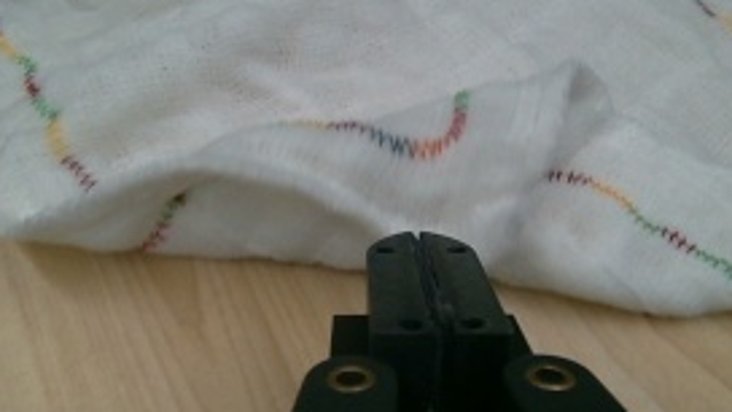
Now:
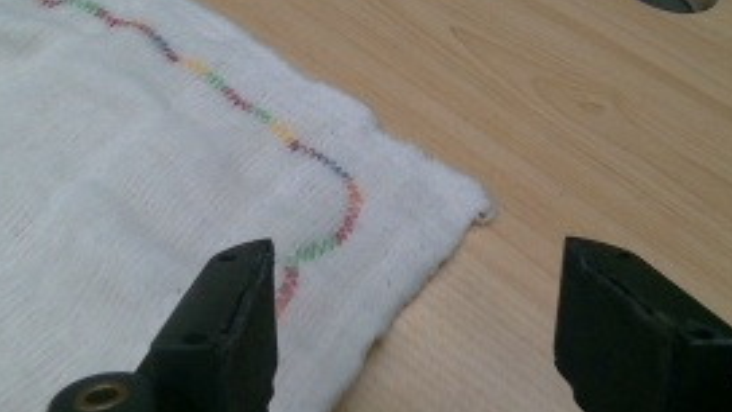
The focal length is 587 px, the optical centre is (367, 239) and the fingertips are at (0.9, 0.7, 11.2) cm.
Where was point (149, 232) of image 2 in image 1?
[716, 165]
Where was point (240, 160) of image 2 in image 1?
out of view
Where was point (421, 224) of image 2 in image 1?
out of view
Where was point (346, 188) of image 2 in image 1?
out of view
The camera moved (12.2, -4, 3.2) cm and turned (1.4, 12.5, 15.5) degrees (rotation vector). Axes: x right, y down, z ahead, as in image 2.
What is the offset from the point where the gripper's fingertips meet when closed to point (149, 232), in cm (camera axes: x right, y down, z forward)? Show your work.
Match in image 1: (716, 165)
Lens distortion: small
With the camera's turn undone = (716, 165) rotated by (-1.4, -12.5, -15.5) degrees = (534, 120)
Shift in x = 534 - 149 = 385 px
Pixels from centre = 534 - 367 = 167 px
Depth = (focal length * move right - pixels from centre * move ahead) / shift = (587 * 12.2 - 167 * 3.2) / 385 = (7161.4 - 534.4) / 385 = 6627 / 385 = 17.2 cm
Right of the camera = (x - centre x) * depth / focal length = (149 - 367) * 17.2 / 587 = -6.4 cm
Down from the camera = (y - centre y) * depth / focal length = (232 - 239) * 17.2 / 587 = -0.2 cm
Offset = (right, down, depth) - fingertips = (-6.4, -0.2, 17.2) - (0.9, 0.7, 11.2) = (-7.3, -0.9, 6.0) cm
Between the fingers? no
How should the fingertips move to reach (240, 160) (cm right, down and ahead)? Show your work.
Match in image 1: out of view, so can't triangulate
Depth by eye: about 18.8 cm
Right of the camera = (x - centre x) * depth / focal length = (240 - 367) * 18.8 / 587 = -4.1 cm
Down from the camera = (y - centre y) * depth / focal length = (160 - 239) * 18.8 / 587 = -2.5 cm
Offset = (right, down, depth) - fingertips = (-4.1, -2.5, 18.8) - (0.9, 0.7, 11.2) = (-5.0, -3.2, 7.6) cm
Between the fingers? no
